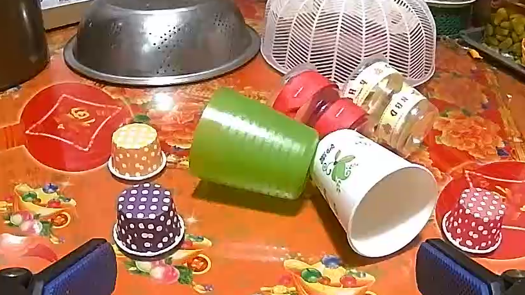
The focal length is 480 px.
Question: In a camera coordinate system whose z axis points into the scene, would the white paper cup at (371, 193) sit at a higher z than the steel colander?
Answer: No

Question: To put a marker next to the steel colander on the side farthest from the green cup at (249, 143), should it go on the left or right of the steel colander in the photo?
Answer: Left

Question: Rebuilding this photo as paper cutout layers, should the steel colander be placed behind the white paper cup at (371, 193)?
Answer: Yes

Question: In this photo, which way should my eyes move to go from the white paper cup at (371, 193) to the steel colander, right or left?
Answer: Left

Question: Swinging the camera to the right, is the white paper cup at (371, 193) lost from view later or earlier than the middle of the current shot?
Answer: Later

